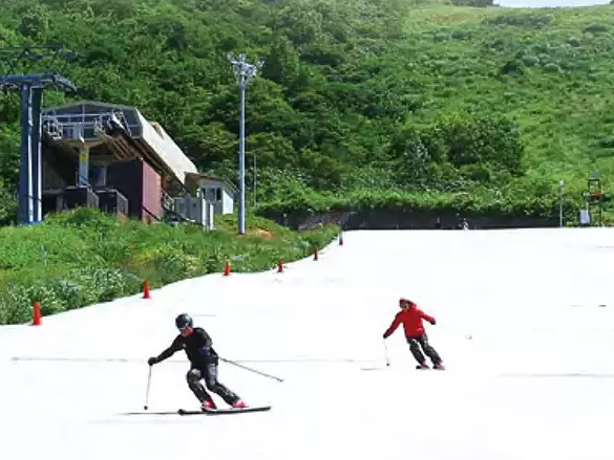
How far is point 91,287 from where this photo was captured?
33753mm

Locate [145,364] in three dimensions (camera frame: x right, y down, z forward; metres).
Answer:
(-2.41, 2.01, 21.01)

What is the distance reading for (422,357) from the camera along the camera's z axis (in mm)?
21356

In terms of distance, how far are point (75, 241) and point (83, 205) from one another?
746 inches

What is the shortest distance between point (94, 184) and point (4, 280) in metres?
35.7

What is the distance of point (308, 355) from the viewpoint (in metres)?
23.1

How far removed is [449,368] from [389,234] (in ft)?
136

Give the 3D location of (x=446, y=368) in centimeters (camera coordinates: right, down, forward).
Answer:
(208, 208, 2152)

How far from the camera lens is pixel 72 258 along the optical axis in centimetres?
4601

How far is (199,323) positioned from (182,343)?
13523 millimetres

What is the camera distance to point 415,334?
21.3 meters

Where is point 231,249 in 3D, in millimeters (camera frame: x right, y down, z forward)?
(-2688, 706, 50431)

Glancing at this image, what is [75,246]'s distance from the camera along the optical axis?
160ft

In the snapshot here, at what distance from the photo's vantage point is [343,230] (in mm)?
79695

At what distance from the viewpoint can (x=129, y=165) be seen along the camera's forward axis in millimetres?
72955

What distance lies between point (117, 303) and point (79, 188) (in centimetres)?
3860

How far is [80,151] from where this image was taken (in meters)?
72.3
